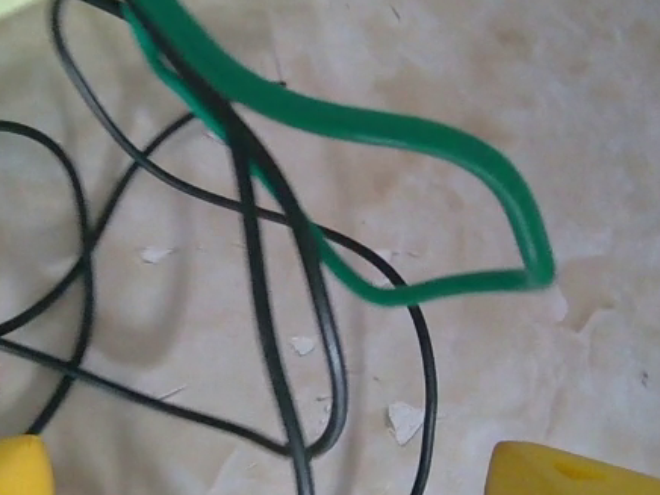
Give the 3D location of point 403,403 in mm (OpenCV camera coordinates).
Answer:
(24, 51, 200)

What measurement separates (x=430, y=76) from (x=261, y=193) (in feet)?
0.35

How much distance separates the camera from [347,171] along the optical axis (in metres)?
0.22

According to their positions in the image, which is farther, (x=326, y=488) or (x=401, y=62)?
(x=401, y=62)

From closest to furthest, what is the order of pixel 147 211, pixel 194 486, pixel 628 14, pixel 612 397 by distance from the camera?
pixel 194 486 < pixel 147 211 < pixel 612 397 < pixel 628 14

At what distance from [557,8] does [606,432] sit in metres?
0.22

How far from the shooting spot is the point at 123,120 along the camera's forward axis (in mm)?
189

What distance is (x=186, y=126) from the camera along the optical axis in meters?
0.20

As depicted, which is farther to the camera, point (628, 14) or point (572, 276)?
point (628, 14)

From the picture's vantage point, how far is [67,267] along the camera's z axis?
0.538 feet

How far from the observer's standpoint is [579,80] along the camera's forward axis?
1.037ft

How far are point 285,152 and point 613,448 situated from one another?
16.6 cm

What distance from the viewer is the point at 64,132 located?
178 mm

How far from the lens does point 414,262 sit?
224mm

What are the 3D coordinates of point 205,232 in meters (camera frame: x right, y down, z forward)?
(-0.040, -0.005, 0.188)

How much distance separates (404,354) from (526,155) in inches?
4.73

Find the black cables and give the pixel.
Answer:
(249, 233)

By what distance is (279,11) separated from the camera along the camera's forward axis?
23.8 centimetres
